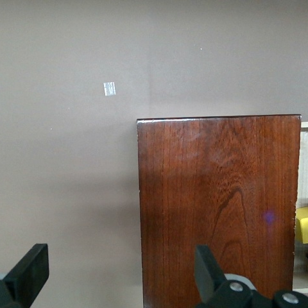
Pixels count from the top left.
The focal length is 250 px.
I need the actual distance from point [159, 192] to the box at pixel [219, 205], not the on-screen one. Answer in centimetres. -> Straight line: 10.1 cm.
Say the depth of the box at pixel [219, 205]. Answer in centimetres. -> 40.4 cm from the camera.
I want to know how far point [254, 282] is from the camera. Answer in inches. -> 16.8 in from the camera.
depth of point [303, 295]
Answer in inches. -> I'd estimate 3.9 in.
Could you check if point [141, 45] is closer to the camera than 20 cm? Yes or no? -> no
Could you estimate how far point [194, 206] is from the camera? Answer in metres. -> About 0.401 m.
